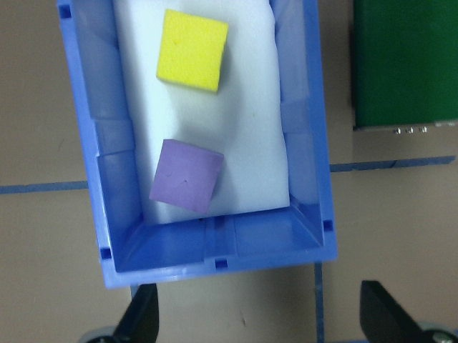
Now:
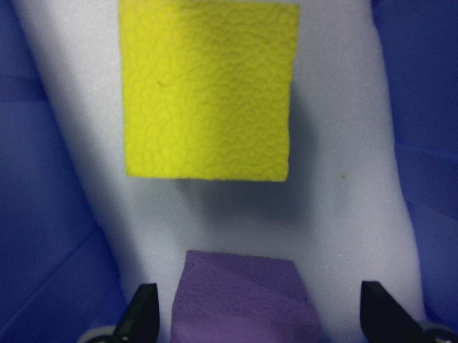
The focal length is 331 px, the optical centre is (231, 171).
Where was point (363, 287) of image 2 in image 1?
on the gripper
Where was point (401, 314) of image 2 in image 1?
on the gripper
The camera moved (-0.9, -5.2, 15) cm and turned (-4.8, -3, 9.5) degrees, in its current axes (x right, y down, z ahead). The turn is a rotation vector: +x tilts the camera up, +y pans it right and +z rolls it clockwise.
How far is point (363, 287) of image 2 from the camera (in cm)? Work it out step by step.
In image 1: it moves with the camera, so can't triangulate
Depth by eye ≈ 13.7 cm
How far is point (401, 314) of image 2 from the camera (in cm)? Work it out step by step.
In image 1: it moves with the camera, so can't triangulate
Depth by eye ≈ 11.4 cm
